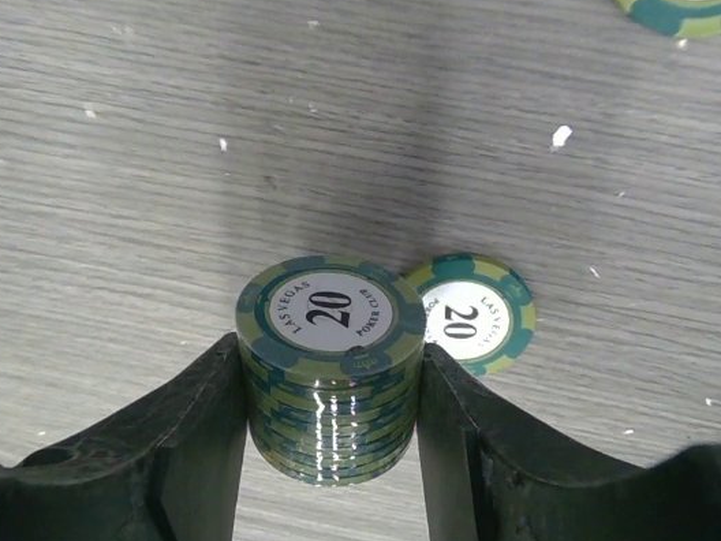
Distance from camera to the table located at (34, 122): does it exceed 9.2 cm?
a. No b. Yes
b.
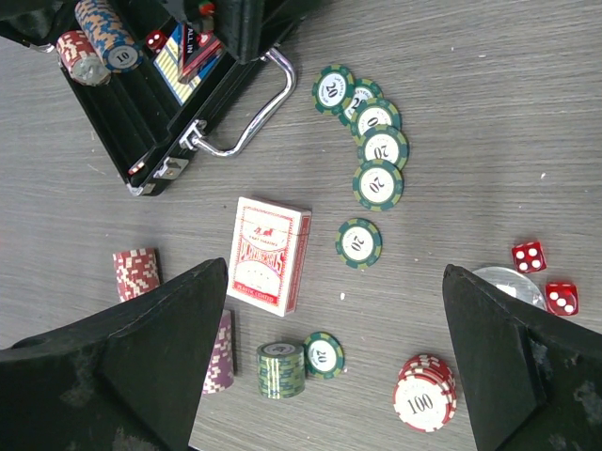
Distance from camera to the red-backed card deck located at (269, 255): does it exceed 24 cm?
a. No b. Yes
b.
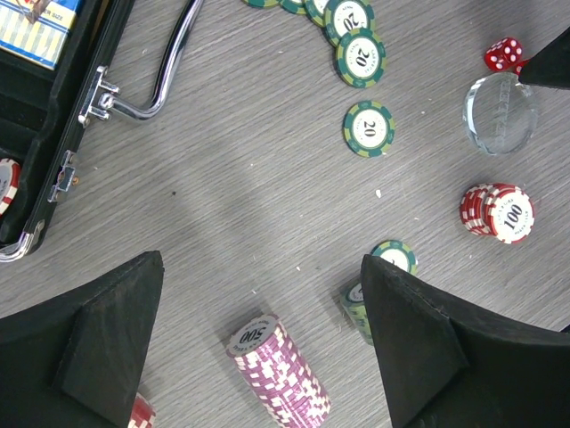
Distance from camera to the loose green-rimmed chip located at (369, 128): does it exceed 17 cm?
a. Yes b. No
a.
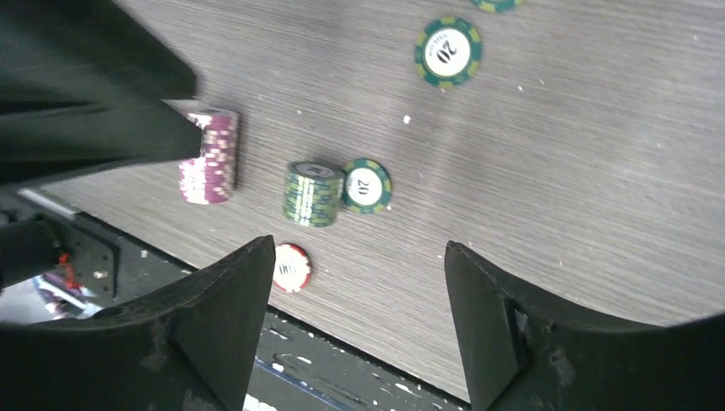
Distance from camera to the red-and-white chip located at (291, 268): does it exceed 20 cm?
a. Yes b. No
a.
